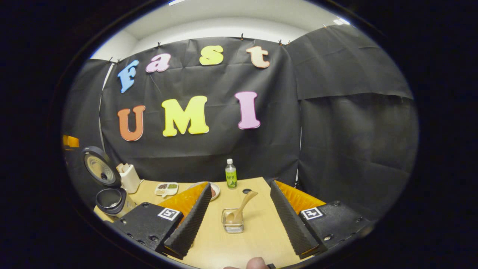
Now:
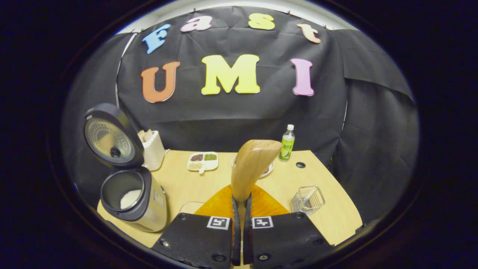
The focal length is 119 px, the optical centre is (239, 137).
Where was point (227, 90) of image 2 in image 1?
[182, 132]
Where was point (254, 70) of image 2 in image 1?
[203, 111]
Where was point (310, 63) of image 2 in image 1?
[254, 94]
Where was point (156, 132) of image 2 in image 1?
[131, 165]
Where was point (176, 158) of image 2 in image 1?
[148, 186]
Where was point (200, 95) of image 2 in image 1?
[162, 136]
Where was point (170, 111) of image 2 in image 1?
[142, 149]
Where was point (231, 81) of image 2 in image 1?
[185, 123]
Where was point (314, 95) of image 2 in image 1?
[261, 125]
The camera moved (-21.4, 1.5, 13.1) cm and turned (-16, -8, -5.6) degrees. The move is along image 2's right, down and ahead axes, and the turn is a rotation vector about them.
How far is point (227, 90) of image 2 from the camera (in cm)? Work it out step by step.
Same point in image 1: (182, 132)
Lens distortion: too large to triangulate
Estimated depth: about 67.3 cm
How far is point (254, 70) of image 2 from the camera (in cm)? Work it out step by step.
Same point in image 1: (203, 111)
Lens distortion: too large to triangulate
Estimated depth: about 62.9 cm
